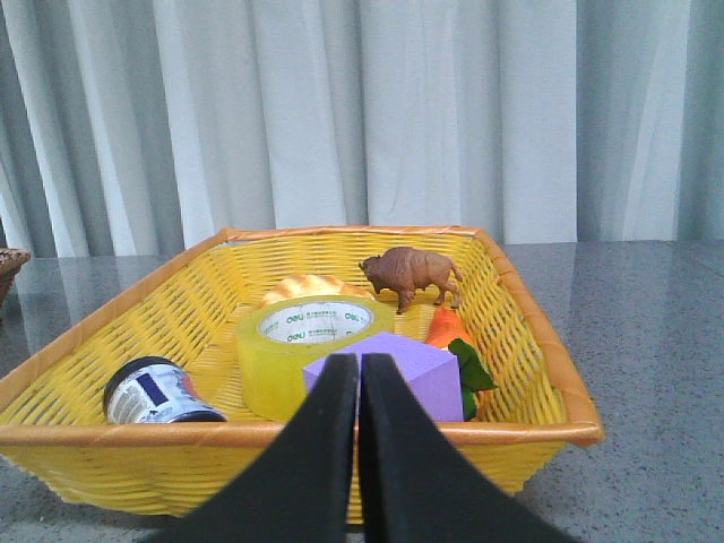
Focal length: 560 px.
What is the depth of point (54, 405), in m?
0.300
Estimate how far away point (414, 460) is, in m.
0.074
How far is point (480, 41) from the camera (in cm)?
70.9
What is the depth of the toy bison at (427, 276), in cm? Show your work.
Physical span: about 8.3 cm
Endpoints: (371, 282), (460, 273)
Span in the image = sqrt((460 - 371)^2 + (282 - 273)^2) = 89 px
Distance from the camera = focal length * physical span / span in the image = 560 * 8.3 / 89 = 52.2 cm
